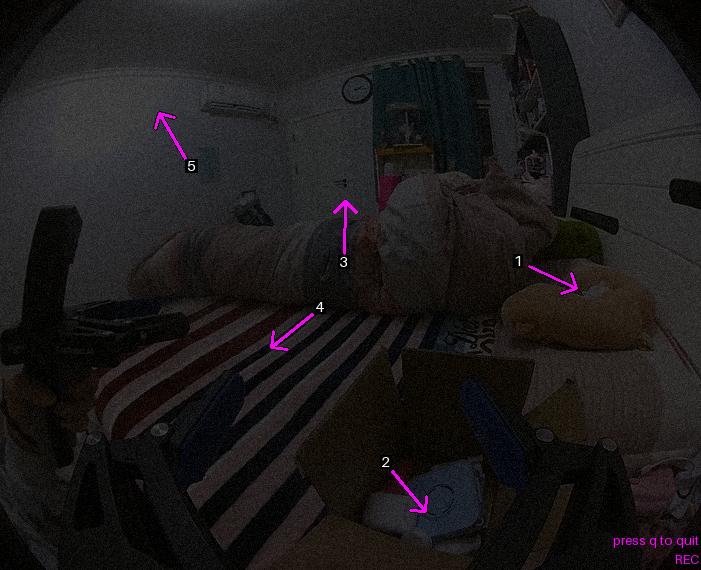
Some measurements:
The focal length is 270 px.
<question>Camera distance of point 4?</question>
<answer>0.620 m.</answer>
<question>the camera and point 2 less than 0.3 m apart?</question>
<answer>Yep.</answer>
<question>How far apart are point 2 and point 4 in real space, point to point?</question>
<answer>0.506 m.</answer>
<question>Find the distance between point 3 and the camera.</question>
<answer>3.263 m.</answer>
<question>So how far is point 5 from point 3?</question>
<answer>2.482 m.</answer>
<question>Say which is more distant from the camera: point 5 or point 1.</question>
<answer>Point 5.</answer>
